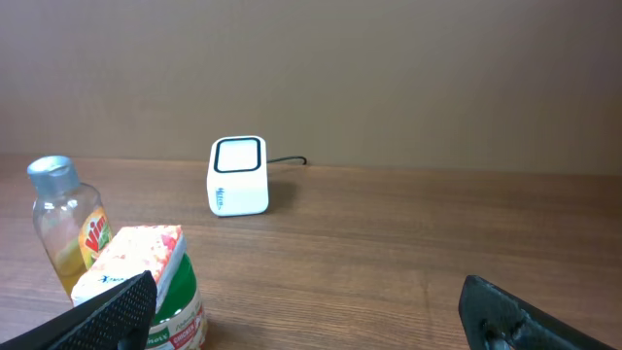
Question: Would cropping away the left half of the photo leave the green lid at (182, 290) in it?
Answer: no

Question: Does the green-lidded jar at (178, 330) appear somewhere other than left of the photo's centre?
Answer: no

